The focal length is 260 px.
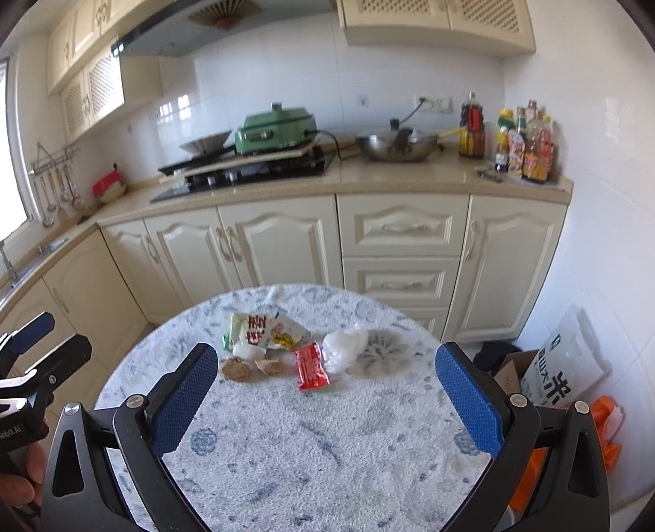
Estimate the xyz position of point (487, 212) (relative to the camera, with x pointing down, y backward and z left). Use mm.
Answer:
(-160, -676, -478)

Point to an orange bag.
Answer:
(603, 417)

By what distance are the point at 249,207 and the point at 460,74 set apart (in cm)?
109.4

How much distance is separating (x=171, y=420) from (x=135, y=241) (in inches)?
47.38

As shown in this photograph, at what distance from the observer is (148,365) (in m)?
0.336

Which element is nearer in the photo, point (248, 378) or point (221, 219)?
point (248, 378)

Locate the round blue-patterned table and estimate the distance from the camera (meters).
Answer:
(312,448), 0.231 meters

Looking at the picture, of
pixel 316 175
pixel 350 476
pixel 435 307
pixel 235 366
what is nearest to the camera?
pixel 350 476

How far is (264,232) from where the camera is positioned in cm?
83.3

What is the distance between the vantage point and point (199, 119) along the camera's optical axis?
1.126 m

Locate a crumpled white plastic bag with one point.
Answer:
(345, 348)

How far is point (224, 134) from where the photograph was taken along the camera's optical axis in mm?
925

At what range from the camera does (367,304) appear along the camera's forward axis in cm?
41.1

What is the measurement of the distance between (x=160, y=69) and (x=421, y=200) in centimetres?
153.4

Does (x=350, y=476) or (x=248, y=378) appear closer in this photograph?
(x=350, y=476)

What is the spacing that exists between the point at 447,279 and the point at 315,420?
723 mm

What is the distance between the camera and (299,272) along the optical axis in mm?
908

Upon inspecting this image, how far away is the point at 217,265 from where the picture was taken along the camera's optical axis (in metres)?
0.946

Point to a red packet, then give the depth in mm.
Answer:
[311,367], 316 mm

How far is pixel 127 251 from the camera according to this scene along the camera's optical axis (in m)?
0.990

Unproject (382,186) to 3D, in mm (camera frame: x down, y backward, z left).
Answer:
(-219, -694, -151)
